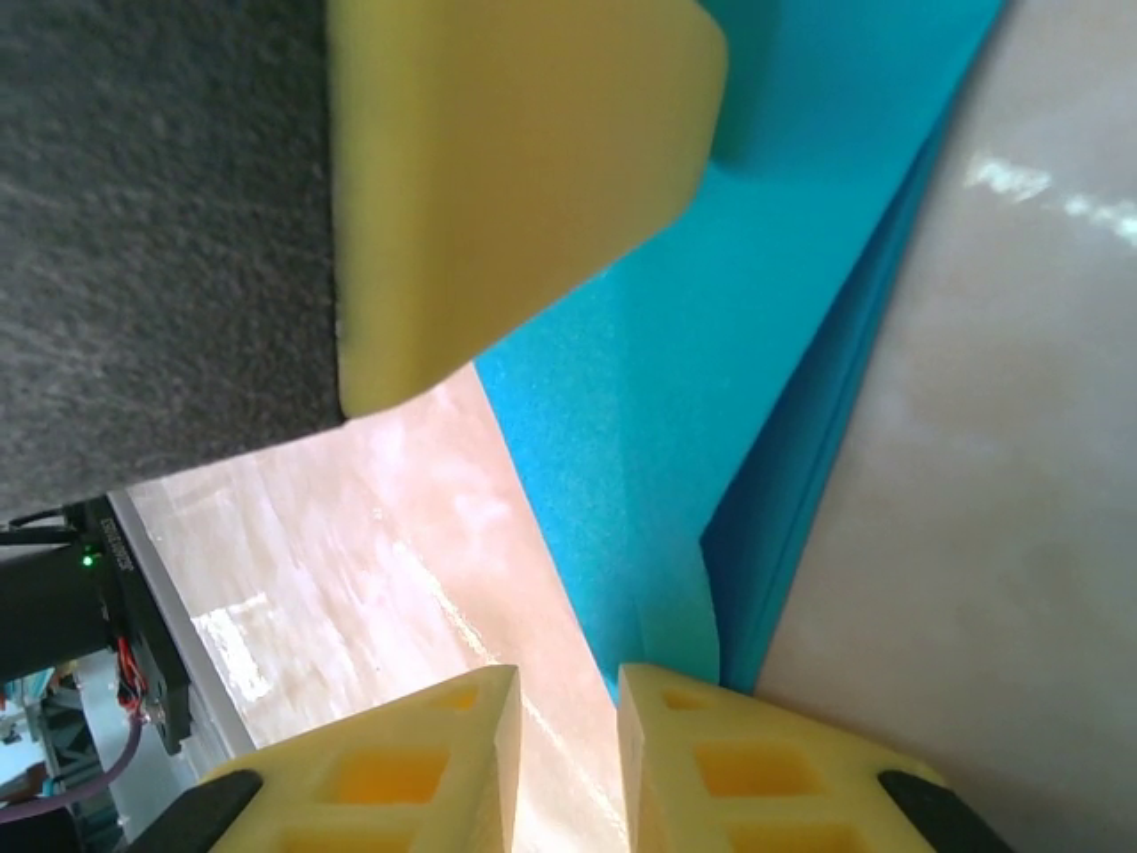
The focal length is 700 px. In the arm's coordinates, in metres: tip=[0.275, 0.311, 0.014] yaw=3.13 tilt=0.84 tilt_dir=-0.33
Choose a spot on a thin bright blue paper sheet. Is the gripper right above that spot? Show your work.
Thin bright blue paper sheet: pixel (633, 395)
Where the gripper would land: (617, 673)
Gap right in the picture ≈ 0.005 m
Gap up in the picture ≈ 0.041 m
Picture right, in the arm's axes = (cos(yaw), sin(yaw)) = (cos(3.13), sin(3.13)) = (-1.000, 0.012)
Picture up, in the arm's axes = (-sin(yaw), cos(yaw)) = (-0.012, -1.000)
Move = gap right × picture right + gap up × picture up = 0.005 × (-1.000, 0.012) + 0.041 × (-0.012, -1.000) = (-0.005, -0.041) m
Goal = tip + move = (0.275, 0.311) + (-0.005, -0.041) = (0.270, 0.270) m
Distance to move = √((-0.005)² + (-0.041)²) = 0.041 m
Lined up (within 0.02 m)? 0.041 ≥ 0.02, so no
